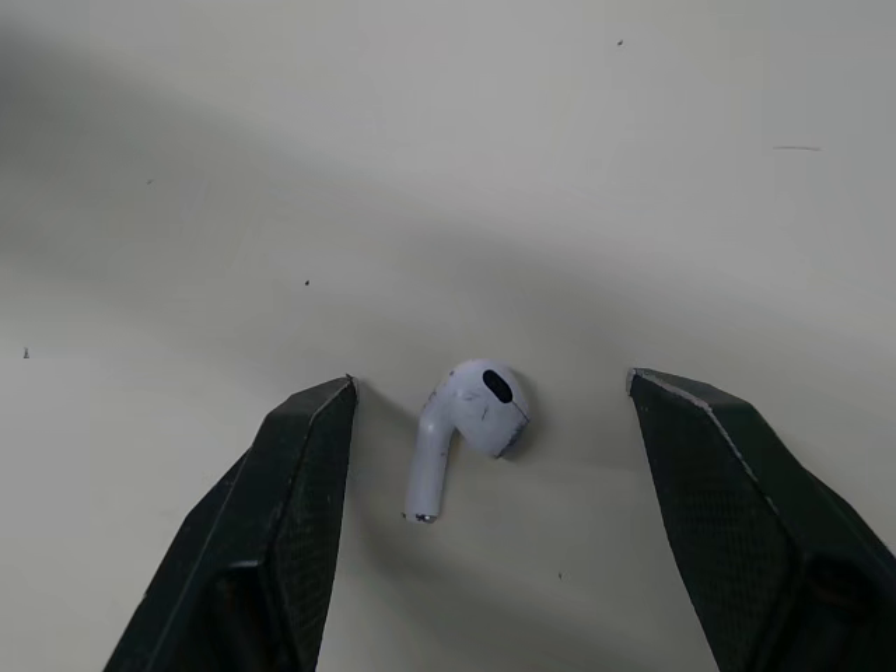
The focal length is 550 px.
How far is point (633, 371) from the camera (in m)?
0.108
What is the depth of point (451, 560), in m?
0.104
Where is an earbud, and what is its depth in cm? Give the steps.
Position in the image: (469, 419)
Edge pixels: (409, 477), (514, 376)
Size in pixels = √((514 - 409)² + (477 - 376)²) = 146 px
Physical size ≈ 2.8 cm
Depth = focal length × physical size / size in pixels = 550 × 2.8 / 146 = 10.5 cm
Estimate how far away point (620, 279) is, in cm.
11.4
